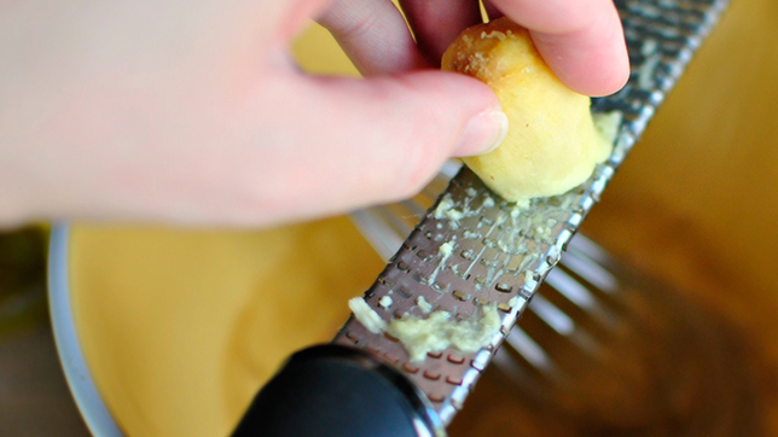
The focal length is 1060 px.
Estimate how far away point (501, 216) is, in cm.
21.6
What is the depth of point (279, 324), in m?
0.305
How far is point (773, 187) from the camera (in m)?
0.303
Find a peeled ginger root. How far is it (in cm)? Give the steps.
Pixel: (533, 115)
Endpoints: (477, 25), (572, 187)
Size in pixels = √((572 - 477)² + (187 - 25)²) = 188 px
Physical size ≈ 3.7 cm
Depth = focal length · physical size / size in pixels = 1060 · 3.7 / 188 = 20.9 cm
